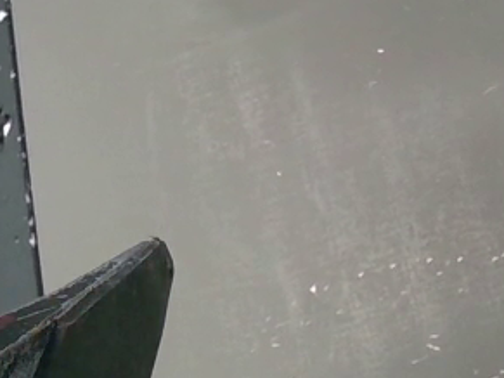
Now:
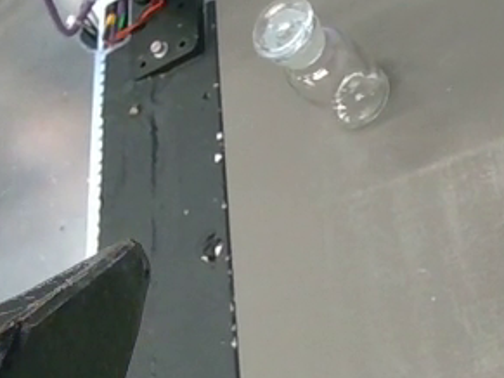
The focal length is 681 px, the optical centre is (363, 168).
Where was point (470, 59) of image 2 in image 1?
out of view
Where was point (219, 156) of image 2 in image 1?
[3, 14]
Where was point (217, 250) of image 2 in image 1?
[5, 129]
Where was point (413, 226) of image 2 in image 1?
[253, 91]
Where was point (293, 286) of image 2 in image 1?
[106, 168]
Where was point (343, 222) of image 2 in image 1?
[168, 90]
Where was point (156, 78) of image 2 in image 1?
out of view
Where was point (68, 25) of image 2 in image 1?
out of view
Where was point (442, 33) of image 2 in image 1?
out of view
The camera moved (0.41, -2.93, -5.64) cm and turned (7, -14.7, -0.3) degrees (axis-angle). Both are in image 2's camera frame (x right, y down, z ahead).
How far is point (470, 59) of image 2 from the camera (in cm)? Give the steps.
In image 1: out of view, so can't triangulate
Estimated depth ≈ 40.7 cm
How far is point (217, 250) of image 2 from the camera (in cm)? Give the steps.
In image 1: (5, 129)
Lens distortion: small
Without the rotation = (5, 129) rotated by (-7, 14.7, 0.3) degrees = (205, 211)
Disparity in y = 211 - 250 = -39 px
Pixels from centre = 211 - 168 = 43 px
Depth = (focal length × move down - pixels from centre × move ahead) / disparity = (681 × (-2.93) - 43 × (-5.64)) / (-39) = (-1995.33 - (-242.52)) / (-39) = -1752.81 / (-39) = 44.9 cm
